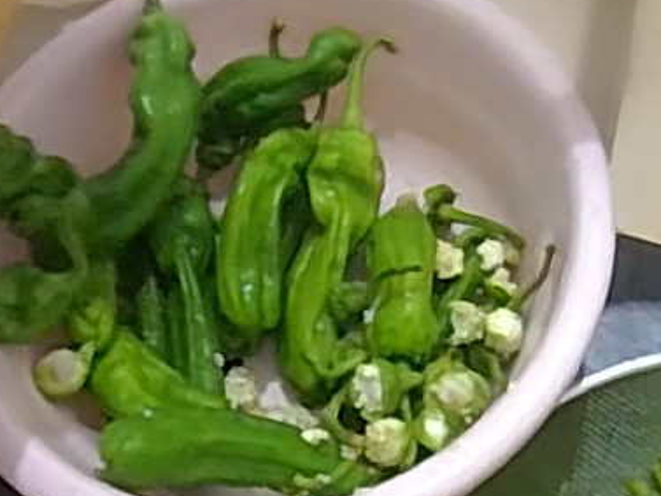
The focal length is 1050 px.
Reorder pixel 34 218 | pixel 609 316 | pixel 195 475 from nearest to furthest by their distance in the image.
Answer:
pixel 195 475 < pixel 34 218 < pixel 609 316

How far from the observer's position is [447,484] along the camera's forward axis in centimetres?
46.8

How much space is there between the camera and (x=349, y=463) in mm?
530

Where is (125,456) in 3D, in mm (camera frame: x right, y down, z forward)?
(-95, 97, 498)

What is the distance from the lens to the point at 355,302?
60.3 centimetres

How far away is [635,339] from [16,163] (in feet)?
1.191

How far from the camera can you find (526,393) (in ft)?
1.564

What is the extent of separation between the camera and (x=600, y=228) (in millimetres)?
501

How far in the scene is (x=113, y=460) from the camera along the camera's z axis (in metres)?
0.497

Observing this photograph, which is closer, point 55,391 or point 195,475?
point 195,475

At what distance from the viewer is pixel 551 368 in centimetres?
48.0

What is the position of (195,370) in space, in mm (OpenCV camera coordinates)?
(-76, 69, 601)

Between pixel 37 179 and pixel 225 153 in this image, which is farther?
pixel 225 153

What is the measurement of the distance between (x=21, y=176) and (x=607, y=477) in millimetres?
354

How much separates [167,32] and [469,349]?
0.242 meters

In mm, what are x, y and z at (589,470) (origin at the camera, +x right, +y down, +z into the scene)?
(144, 124, 576)

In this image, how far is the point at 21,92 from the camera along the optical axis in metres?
0.603

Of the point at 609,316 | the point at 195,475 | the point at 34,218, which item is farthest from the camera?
the point at 609,316

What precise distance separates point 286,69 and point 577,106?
185 mm

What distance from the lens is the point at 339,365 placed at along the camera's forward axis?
585 mm

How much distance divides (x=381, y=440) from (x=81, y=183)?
0.211 m

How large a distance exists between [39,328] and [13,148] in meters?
0.095
